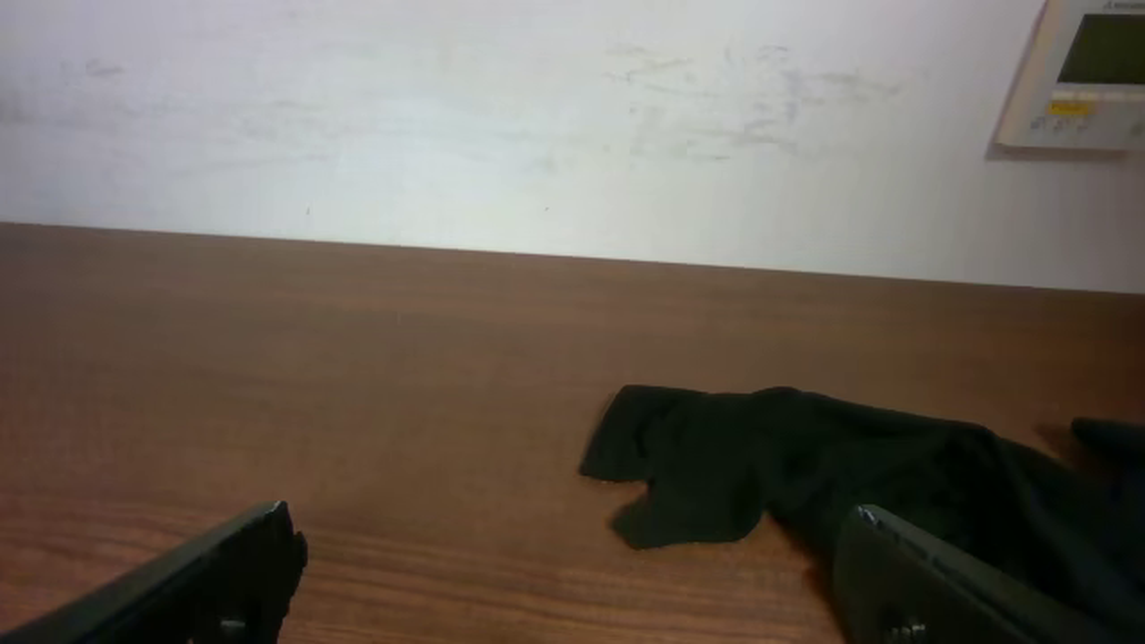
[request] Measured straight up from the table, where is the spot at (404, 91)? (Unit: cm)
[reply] The spot at (404, 91) is 16.3 cm above the table.
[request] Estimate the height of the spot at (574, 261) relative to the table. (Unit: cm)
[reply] The spot at (574, 261) is 0.0 cm above the table.
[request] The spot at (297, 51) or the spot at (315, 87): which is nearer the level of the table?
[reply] The one that's lower is the spot at (315, 87).
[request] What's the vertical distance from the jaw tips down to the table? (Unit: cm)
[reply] The tool tip's height over the table is 17.3 cm.
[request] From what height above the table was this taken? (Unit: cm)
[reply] The camera is 24.9 cm above the table.
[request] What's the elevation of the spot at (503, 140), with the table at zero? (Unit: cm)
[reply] Measured up from the table, the spot at (503, 140) is at 12.0 cm.
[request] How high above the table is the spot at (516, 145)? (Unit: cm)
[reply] Relative to the table, the height of the spot at (516, 145) is 11.6 cm.
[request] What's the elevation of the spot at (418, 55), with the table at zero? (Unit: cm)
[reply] Measured up from the table, the spot at (418, 55) is at 19.6 cm.
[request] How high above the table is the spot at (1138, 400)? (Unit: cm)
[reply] The spot at (1138, 400) is 0.0 cm above the table.
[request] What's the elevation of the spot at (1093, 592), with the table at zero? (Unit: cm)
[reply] Relative to the table, the height of the spot at (1093, 592) is 3.7 cm.
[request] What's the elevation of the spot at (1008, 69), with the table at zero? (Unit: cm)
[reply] Relative to the table, the height of the spot at (1008, 69) is 20.6 cm.
